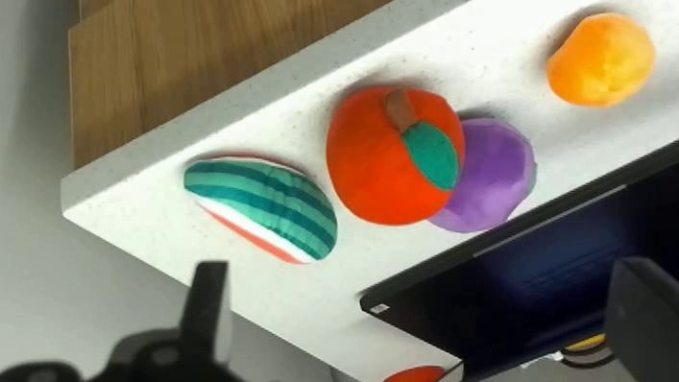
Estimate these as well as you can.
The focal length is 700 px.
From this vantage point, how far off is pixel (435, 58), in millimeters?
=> 411 millimeters, roughly.
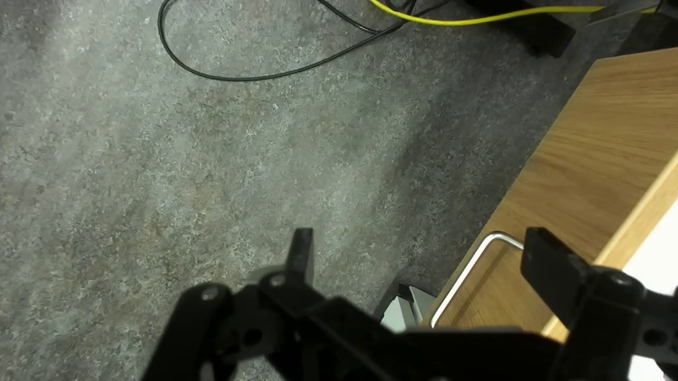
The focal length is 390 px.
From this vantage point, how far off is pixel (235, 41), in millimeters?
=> 1058 millimeters, roughly.
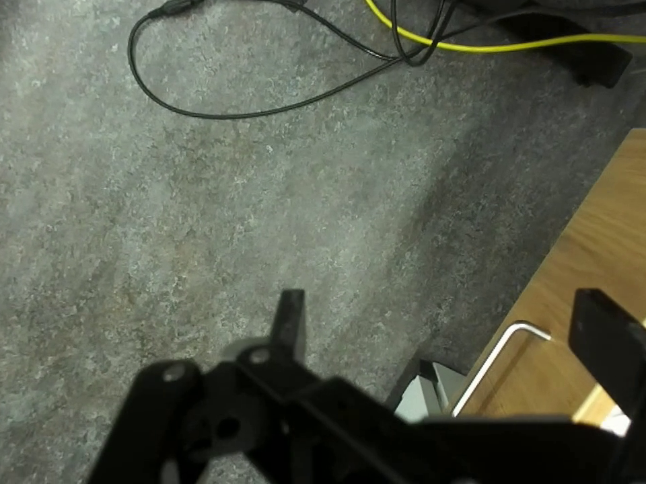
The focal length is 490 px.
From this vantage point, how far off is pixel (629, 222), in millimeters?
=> 347 millimeters, roughly.
